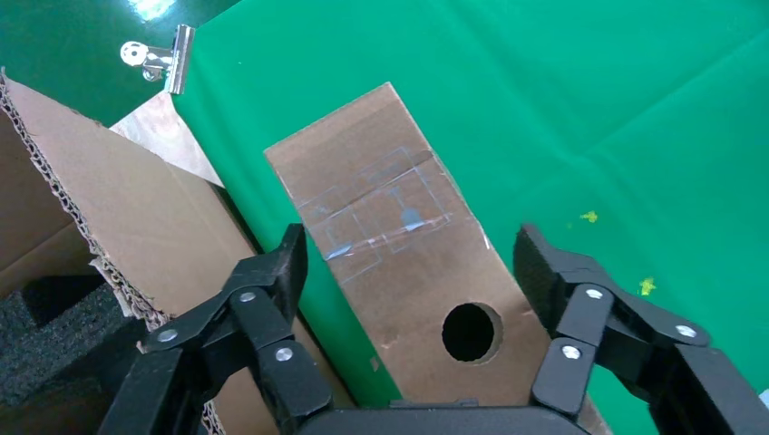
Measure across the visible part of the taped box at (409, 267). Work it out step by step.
Real size ≈ 5.4 cm
Endpoints: (350, 303), (481, 226)
Apparent size = √((481 - 350)² + (303 - 226)²) = 152 px
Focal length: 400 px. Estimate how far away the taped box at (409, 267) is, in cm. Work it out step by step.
Distance = focal length × real size / apparent size = 400 × 5.4 / 152 = 14.2 cm
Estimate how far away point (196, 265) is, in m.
0.23
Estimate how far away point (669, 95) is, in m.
0.39
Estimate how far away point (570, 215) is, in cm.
37.8
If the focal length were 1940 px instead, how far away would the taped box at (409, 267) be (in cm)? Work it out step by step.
Distance = focal length × real size / apparent size = 1940 × 5.4 / 152 = 68.9 cm
